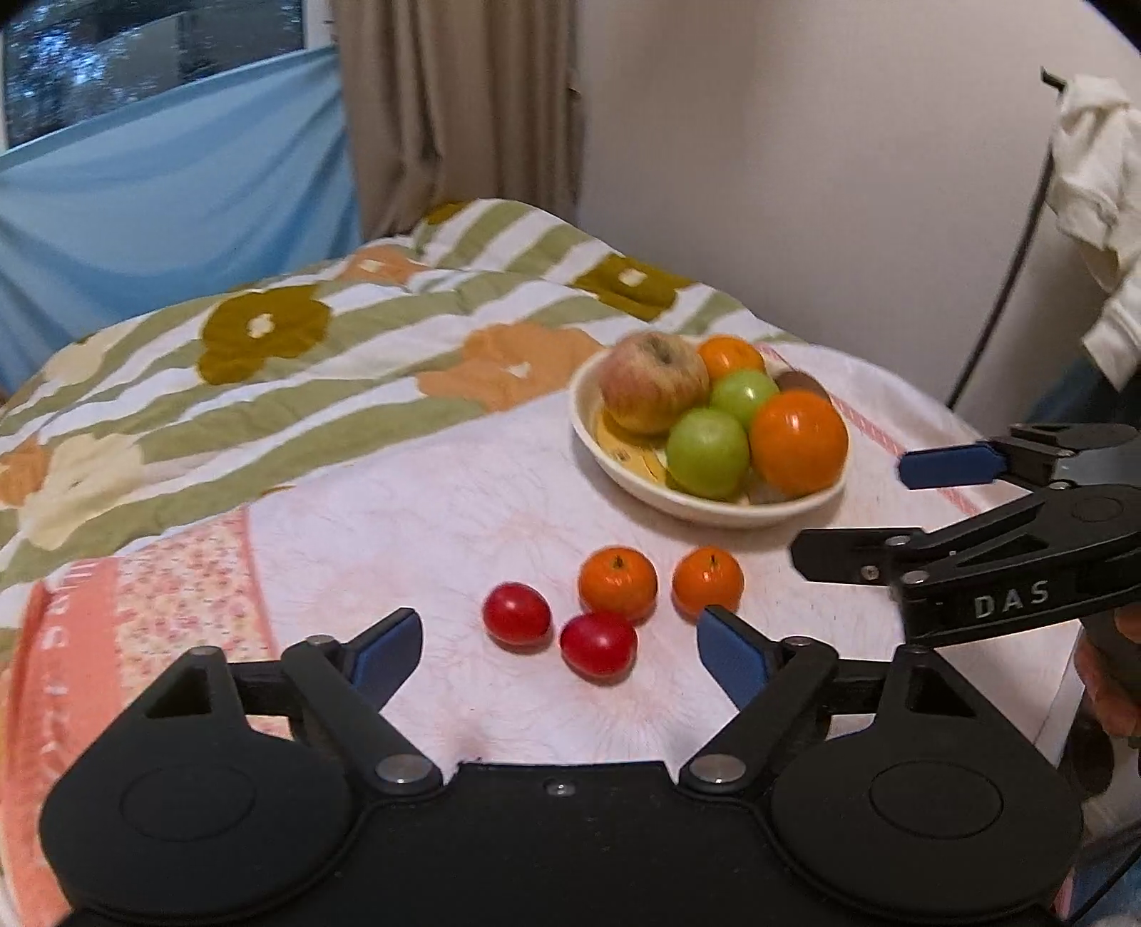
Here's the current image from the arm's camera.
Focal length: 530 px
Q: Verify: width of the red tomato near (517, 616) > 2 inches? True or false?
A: false
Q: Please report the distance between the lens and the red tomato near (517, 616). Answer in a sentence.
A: The camera is separated from the red tomato near (517, 616) by 9.4 inches.
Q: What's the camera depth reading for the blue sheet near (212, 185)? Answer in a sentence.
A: Along the camera's viewing axis, the blue sheet near (212, 185) is 37.5 inches out.
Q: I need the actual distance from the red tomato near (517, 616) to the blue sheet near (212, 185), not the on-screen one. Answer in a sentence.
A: The red tomato near (517, 616) and the blue sheet near (212, 185) sit about 55.0 inches from each other.
